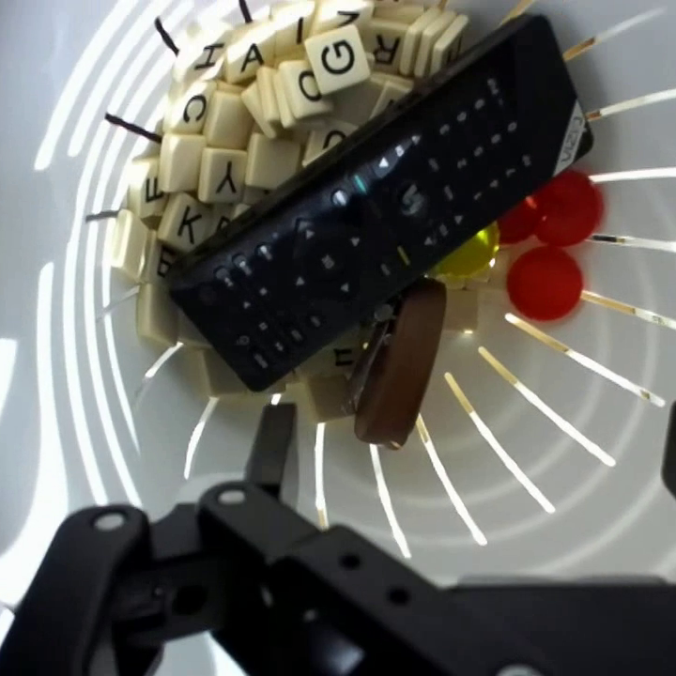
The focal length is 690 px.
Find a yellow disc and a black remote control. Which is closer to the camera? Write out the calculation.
Yellow disc: pixel (470, 259), depth ≈ 28.0 cm
Black remote control: pixel (433, 170), depth ≈ 24.1 cm
Comparison: 24.1 < 28.0
Closer to the camera: black remote control
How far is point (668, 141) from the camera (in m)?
0.250
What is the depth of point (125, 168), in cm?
21.7
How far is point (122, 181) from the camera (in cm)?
21.8
